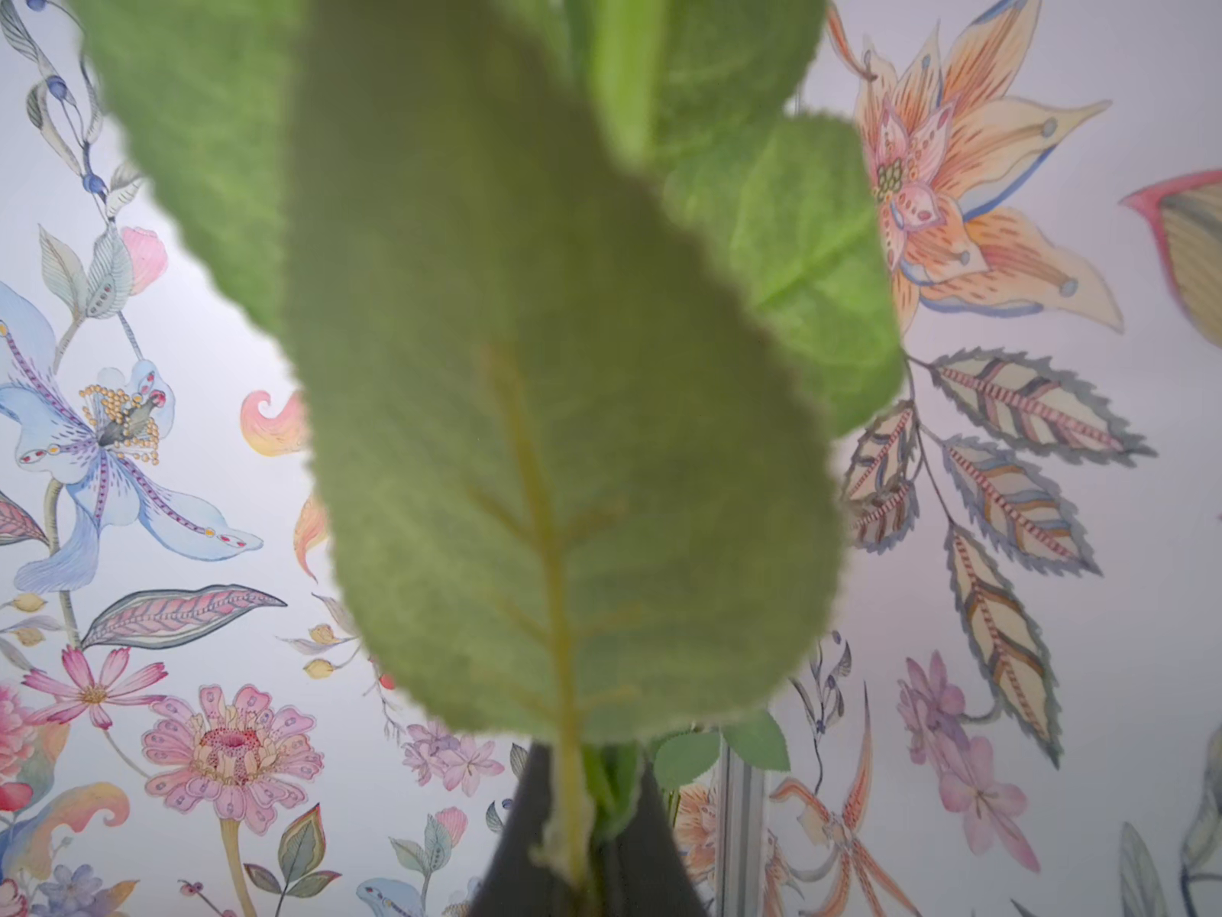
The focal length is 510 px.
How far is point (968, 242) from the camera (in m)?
0.269
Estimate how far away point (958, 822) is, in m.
0.292
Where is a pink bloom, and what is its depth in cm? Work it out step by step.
Location: (238, 746)
Endpoints: (215, 808), (252, 686)
Size in pixels = √((252 - 215)² + (808 - 686)²) = 127 px
Real size ≈ 12.0 cm
Depth = focal length · real size / size in pixels = 510 · 12.0 / 127 = 48.2 cm
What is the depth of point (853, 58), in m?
0.346
